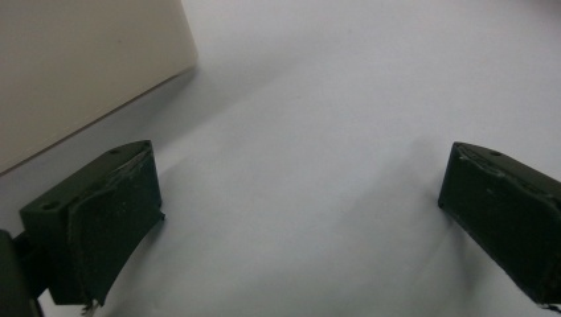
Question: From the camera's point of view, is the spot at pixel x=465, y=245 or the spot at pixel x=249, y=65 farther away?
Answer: spot at pixel x=249, y=65

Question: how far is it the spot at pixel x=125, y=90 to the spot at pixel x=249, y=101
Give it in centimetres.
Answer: 4.6

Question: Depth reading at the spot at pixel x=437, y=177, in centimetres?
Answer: 10.3

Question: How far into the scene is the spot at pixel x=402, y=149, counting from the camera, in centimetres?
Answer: 10.7

